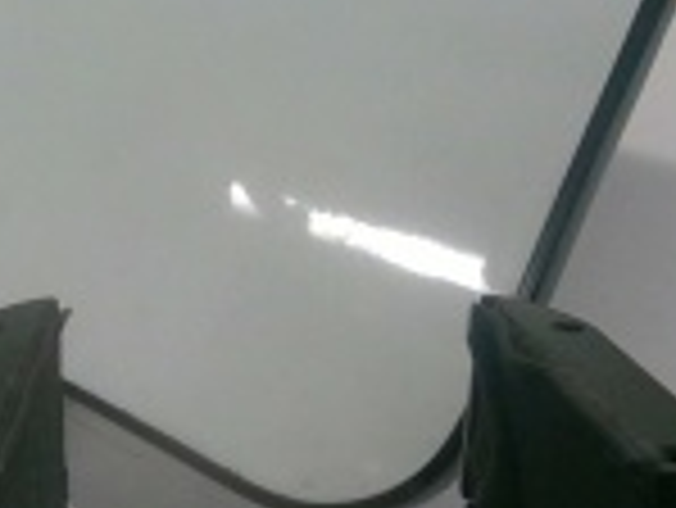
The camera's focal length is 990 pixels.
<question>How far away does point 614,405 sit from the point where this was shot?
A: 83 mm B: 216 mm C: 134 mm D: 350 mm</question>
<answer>A</answer>
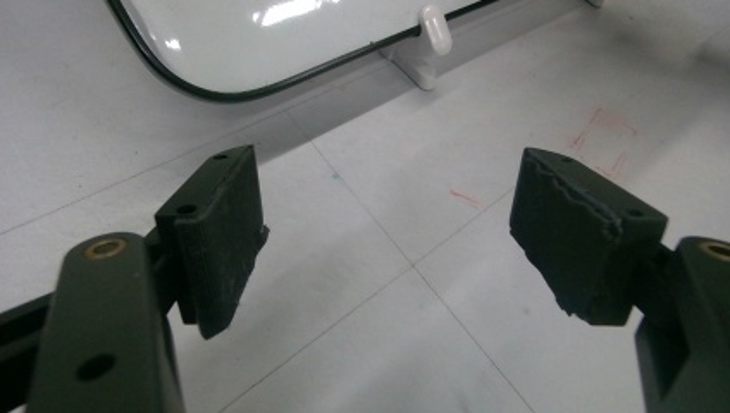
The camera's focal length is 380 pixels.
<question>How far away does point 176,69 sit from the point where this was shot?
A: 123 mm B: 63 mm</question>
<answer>A</answer>
